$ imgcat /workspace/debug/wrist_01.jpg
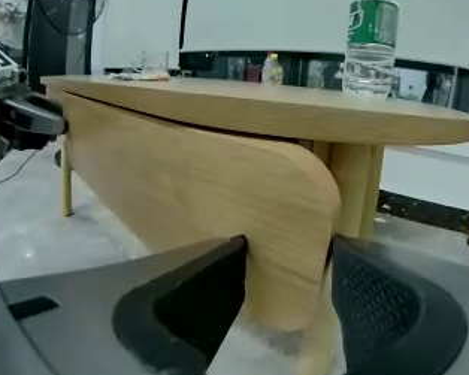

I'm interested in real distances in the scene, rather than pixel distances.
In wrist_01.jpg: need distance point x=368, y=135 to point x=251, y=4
133.3 centimetres
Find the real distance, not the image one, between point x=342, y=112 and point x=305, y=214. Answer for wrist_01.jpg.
5.0 centimetres
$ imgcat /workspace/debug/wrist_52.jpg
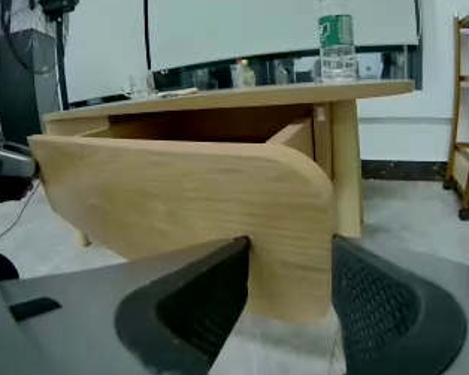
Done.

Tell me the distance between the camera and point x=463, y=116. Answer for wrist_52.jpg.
56.9 centimetres
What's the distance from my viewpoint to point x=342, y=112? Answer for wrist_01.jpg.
9.3 centimetres
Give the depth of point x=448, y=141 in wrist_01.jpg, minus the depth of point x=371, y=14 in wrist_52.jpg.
-63.6 centimetres
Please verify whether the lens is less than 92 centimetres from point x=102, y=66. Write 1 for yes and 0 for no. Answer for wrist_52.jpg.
0
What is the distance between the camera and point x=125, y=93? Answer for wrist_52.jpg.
180.6 centimetres
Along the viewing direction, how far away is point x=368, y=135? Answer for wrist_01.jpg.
9.6 centimetres
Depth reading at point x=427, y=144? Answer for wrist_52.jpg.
71.5 centimetres
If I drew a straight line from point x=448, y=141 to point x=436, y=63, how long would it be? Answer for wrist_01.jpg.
95.9 centimetres
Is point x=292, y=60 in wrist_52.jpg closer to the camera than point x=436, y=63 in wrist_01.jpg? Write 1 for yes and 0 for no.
0
